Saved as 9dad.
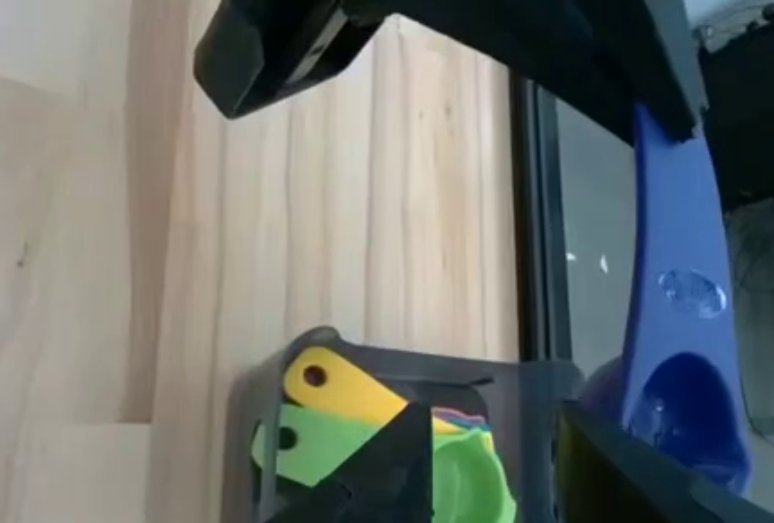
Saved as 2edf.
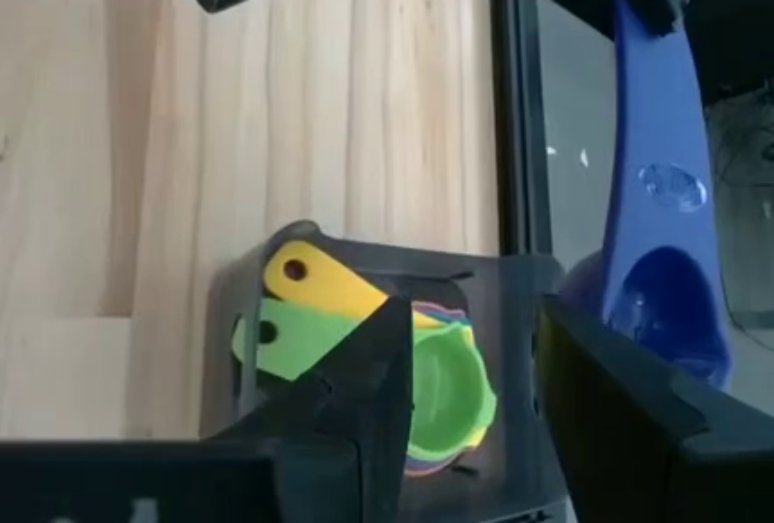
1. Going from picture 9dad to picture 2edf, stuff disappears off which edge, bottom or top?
Top
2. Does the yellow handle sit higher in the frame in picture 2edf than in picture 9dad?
Yes
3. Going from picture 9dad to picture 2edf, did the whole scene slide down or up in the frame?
Up
